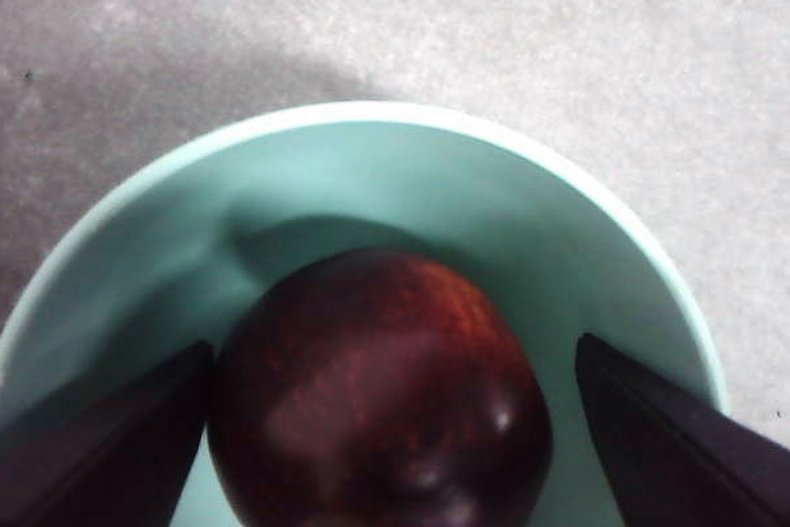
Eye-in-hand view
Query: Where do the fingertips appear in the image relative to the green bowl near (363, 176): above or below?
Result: below
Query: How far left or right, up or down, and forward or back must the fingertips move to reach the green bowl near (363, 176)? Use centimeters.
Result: 0.8 cm left, 3.4 cm up, 1.3 cm forward
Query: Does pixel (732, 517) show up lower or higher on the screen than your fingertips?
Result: lower
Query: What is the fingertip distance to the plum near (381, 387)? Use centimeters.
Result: about 2.9 cm
